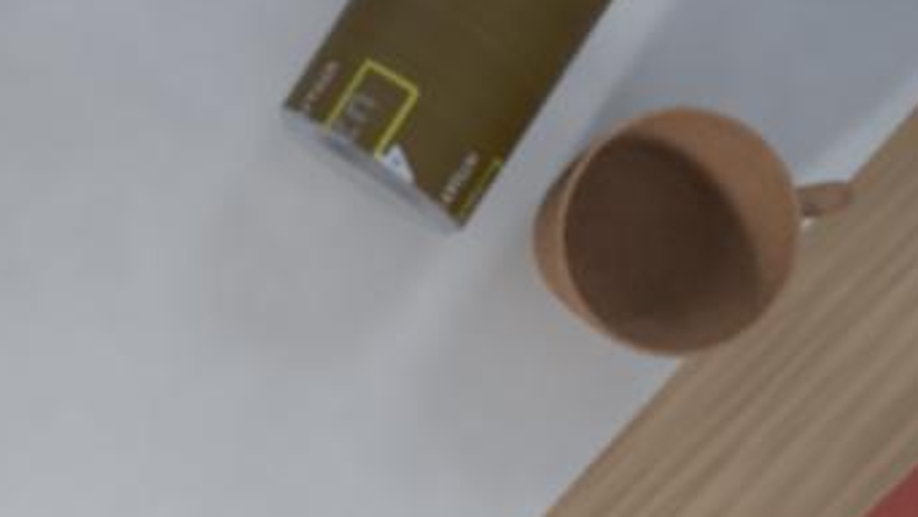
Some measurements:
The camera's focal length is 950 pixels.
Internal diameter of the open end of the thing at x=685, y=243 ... 7.5 centimetres
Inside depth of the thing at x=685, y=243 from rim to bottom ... 5.8 centimetres
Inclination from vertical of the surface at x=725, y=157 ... 6°
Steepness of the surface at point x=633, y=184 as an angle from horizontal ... 0°
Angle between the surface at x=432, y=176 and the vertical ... 63°
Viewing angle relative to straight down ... 8°
